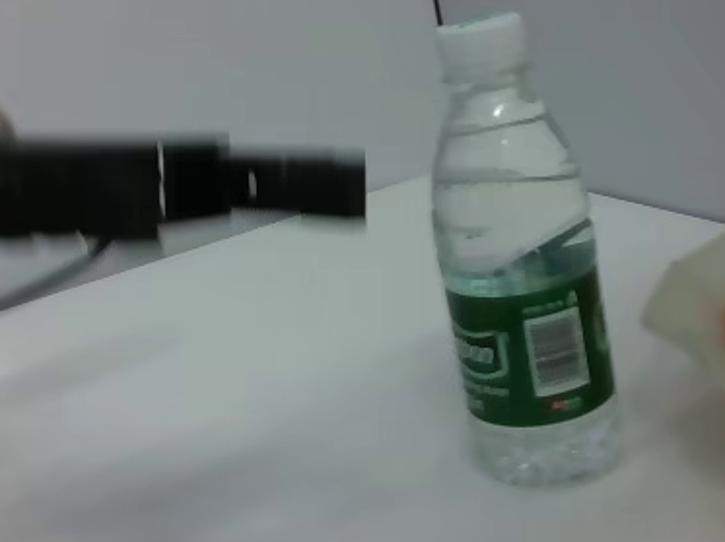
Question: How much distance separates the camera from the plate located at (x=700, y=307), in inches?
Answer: It's roughly 18.9 inches from the lens.

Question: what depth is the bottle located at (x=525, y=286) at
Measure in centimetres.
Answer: I'd say 42.6 centimetres.

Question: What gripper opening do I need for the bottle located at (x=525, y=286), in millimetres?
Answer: About 57 millimetres, judging by the image.

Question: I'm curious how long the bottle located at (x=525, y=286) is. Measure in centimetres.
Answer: 17.6 centimetres, roughly.

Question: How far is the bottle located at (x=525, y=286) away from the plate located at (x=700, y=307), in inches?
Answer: Around 3.7 inches.

